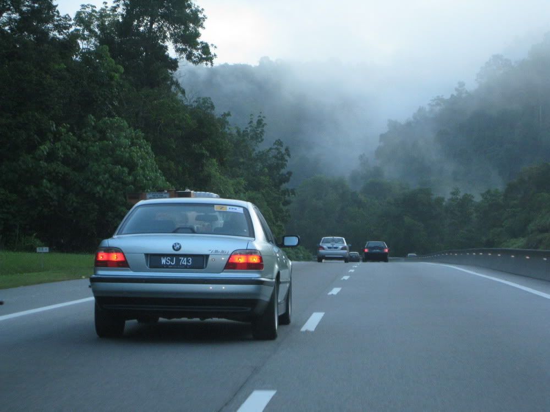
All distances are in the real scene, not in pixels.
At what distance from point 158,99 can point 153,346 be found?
4247 cm

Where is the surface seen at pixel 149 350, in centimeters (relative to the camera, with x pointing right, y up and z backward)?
(-121, -141, -786)

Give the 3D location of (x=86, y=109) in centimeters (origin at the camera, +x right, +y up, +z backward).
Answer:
(-1007, 516, -4334)

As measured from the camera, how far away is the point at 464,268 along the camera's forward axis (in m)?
29.7

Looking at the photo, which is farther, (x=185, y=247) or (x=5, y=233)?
(x=5, y=233)

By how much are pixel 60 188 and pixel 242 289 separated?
33.1m

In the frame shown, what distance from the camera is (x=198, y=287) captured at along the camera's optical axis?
7941 mm

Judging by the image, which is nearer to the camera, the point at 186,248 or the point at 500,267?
the point at 186,248

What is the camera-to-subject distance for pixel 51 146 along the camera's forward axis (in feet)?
129

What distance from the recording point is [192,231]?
852cm

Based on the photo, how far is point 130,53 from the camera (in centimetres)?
5294

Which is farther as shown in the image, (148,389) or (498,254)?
(498,254)

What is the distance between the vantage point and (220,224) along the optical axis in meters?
8.71

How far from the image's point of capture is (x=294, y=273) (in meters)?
25.1

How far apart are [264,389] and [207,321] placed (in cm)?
472

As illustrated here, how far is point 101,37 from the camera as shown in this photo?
54.0 m

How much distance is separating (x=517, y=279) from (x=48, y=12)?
34520 mm

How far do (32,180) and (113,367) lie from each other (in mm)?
34939

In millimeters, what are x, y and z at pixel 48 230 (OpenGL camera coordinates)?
(-11948, -1318, -42688)

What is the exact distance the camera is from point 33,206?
40125 millimetres

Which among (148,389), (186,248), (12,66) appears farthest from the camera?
(12,66)

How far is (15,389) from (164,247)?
2504 mm

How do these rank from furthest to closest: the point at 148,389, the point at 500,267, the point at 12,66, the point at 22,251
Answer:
the point at 12,66, the point at 22,251, the point at 500,267, the point at 148,389
